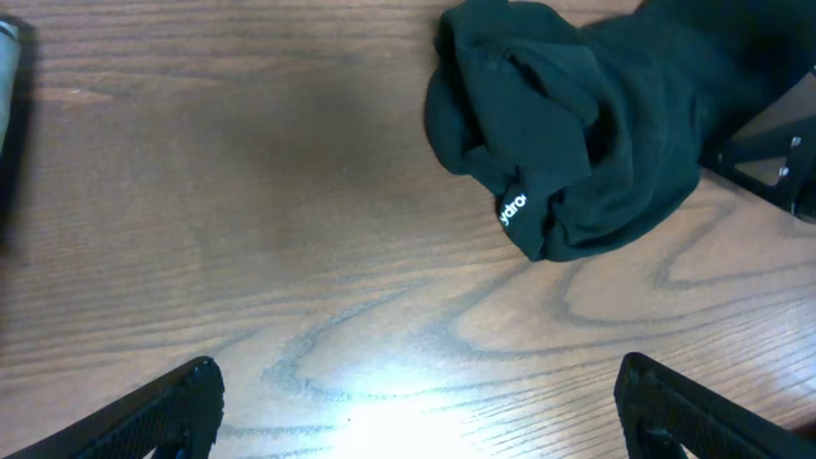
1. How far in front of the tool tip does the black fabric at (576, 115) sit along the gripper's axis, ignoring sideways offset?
Estimated 183 mm.
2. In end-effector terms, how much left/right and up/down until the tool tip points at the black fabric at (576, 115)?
The move is 100 mm right and 25 mm up.
